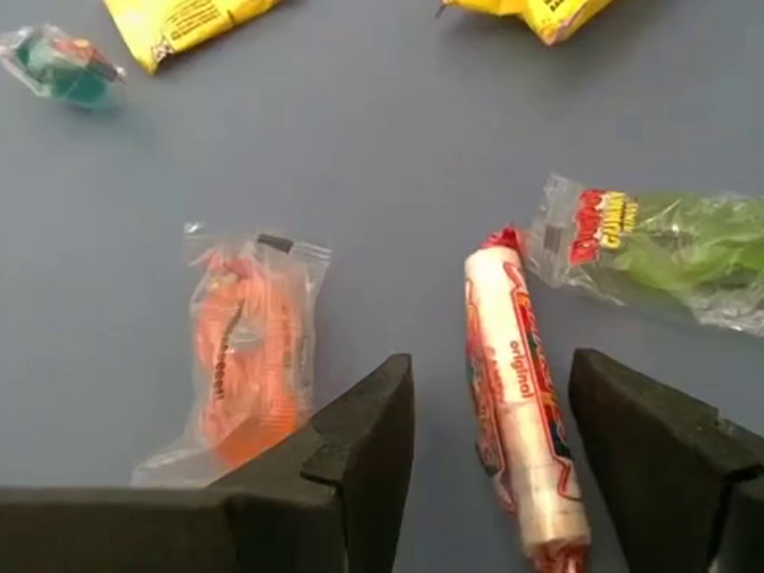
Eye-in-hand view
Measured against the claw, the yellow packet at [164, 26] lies left.
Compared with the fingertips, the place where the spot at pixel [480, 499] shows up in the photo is lower.
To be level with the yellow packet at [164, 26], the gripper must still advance 122 mm.
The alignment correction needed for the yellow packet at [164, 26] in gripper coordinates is 118 mm to the left and 84 mm up.
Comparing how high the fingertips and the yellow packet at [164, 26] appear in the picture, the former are lower.
